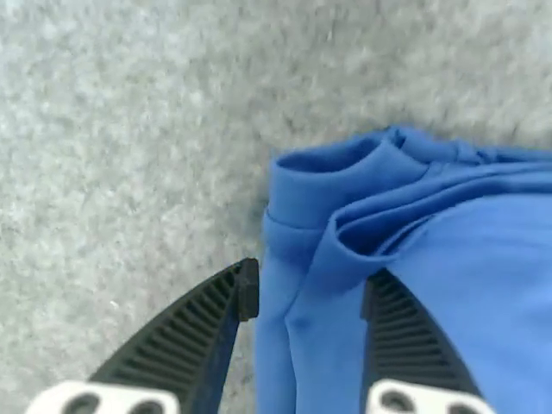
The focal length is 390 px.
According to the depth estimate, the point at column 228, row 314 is 4.2in from the camera.
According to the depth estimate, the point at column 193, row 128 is 5.6in from the camera.
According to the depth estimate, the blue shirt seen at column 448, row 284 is 5.4in from the camera.
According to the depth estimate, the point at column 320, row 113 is 5.6in from the camera.
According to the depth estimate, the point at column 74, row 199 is 5.8in from the camera.
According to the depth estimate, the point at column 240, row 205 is 5.9in from the camera.
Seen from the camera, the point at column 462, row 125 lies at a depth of 5.6in.
